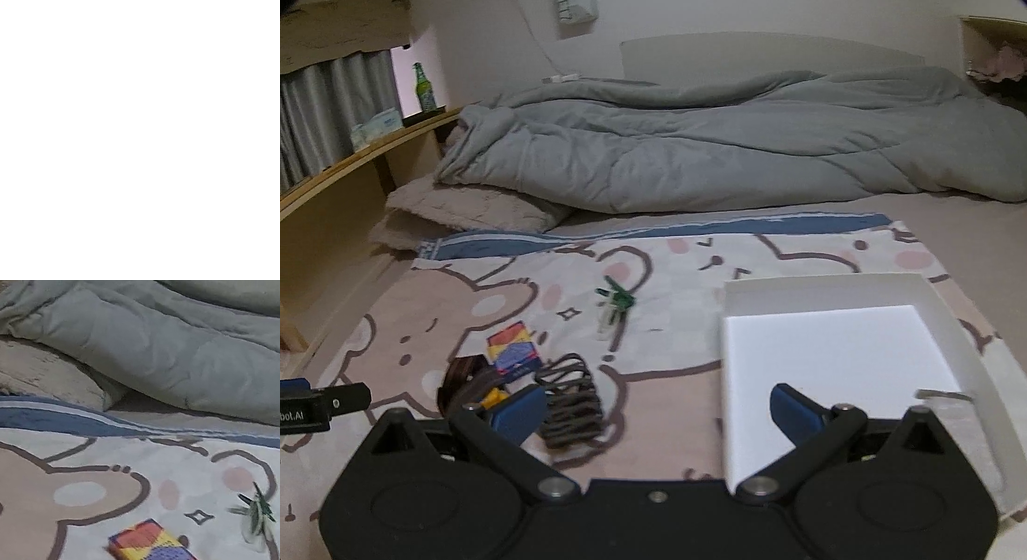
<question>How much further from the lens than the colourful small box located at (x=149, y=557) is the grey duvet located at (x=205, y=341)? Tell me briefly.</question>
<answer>410 mm behind.</answer>
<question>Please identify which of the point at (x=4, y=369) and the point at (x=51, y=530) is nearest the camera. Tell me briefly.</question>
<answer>Pretty sure it's the point at (x=51, y=530).</answer>
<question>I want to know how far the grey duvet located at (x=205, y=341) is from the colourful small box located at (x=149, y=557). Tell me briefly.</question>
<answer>Roughly 527 mm in a straight line.</answer>
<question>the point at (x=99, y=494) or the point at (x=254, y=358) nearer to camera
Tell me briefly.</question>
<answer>Going with the point at (x=99, y=494).</answer>
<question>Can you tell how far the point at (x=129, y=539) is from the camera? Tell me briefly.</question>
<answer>Its depth is about 391 mm.</answer>
